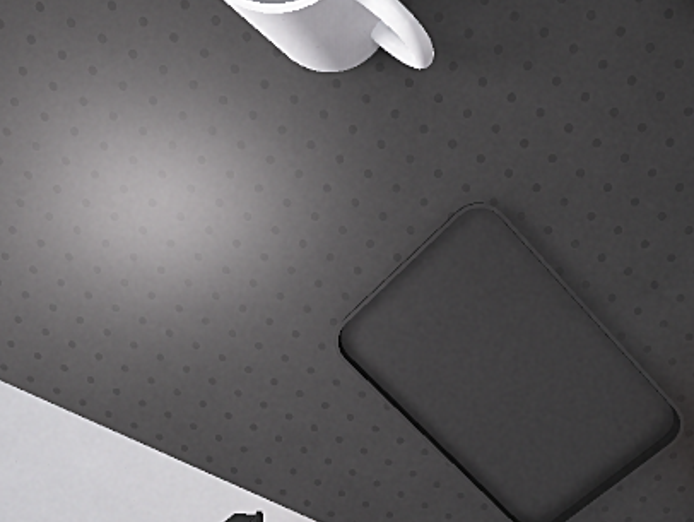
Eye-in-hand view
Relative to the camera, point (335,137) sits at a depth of 29.2 centimeters.
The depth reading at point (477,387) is 29.3 centimeters.
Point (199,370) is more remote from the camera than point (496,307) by 5.0 centimeters.
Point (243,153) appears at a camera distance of 30.4 centimeters.
